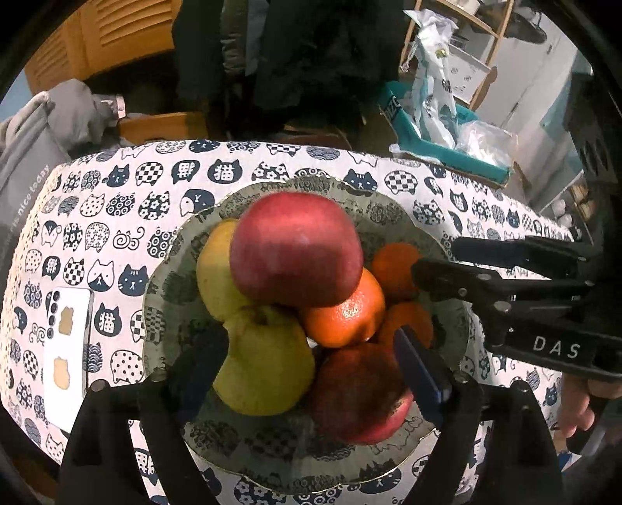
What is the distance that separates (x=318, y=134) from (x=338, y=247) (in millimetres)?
650

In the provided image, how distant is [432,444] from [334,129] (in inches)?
29.36

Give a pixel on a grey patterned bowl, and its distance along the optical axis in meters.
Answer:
(451, 322), 0.166 meters

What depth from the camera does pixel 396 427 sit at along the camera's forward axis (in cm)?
11.3

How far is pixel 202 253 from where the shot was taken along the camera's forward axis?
161 millimetres

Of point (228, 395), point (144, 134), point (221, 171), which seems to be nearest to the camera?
point (228, 395)

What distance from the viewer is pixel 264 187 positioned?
0.193 meters

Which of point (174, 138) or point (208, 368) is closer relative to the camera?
point (208, 368)

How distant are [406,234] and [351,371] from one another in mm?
125

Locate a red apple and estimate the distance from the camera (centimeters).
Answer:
[296, 248], 9.8 centimeters

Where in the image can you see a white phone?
[68, 342]

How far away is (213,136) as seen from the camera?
0.602 metres

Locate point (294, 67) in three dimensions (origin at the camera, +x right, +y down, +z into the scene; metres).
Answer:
(-0.026, -0.352, 0.323)

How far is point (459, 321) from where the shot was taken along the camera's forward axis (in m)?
0.157

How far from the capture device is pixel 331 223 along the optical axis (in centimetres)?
10.4

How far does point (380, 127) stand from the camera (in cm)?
46.1

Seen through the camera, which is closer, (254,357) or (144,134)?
(254,357)

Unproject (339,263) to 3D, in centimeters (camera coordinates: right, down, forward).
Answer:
(1.3, 0.0, 10.4)

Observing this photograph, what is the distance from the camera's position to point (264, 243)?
9.9 cm

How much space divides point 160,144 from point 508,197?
55.2 cm
